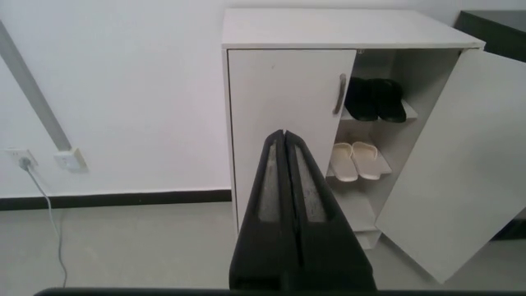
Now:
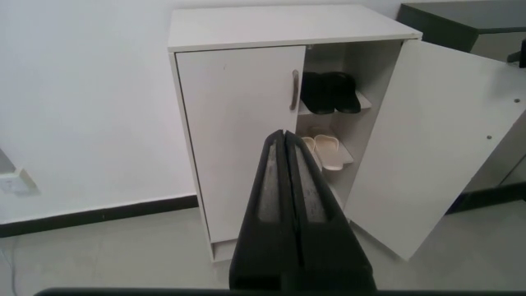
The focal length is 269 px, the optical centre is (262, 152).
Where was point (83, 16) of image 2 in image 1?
[144, 11]
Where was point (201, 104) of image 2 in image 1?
[247, 101]
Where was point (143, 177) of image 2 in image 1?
[180, 167]
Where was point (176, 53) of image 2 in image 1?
[228, 50]
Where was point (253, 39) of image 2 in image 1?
[304, 41]
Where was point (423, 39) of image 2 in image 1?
[485, 49]
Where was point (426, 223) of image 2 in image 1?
[467, 245]
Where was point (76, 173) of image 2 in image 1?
[121, 156]
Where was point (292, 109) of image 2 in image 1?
[334, 114]
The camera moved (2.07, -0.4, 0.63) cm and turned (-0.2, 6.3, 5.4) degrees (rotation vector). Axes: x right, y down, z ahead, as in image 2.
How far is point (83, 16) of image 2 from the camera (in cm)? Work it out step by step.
In image 1: (144, 11)
Lens distortion: small
With the camera's turn undone = (144, 11) rotated by (0.2, -6.3, -5.4) degrees = (93, 15)
Disparity in x = 93 - 83 = 10 px
Pixels from centre = 93 - 262 = -169 px
Depth = (focal length × move right - pixels from centre × move ahead) / disparity = (269 × 2.07 - (-169) × 0.63) / 10 = (556.83 - (-106.47)) / 10 = 663.3 / 10 = 66.3 cm
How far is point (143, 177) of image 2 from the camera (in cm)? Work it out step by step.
In image 1: (180, 167)
Lens distortion: small
With the camera's turn undone = (180, 167) rotated by (0.2, -6.3, -5.4) degrees = (148, 176)
Disparity in x = 148 - 143 = 5 px, too small to triangulate
Depth by eye ≈ 102.5 cm
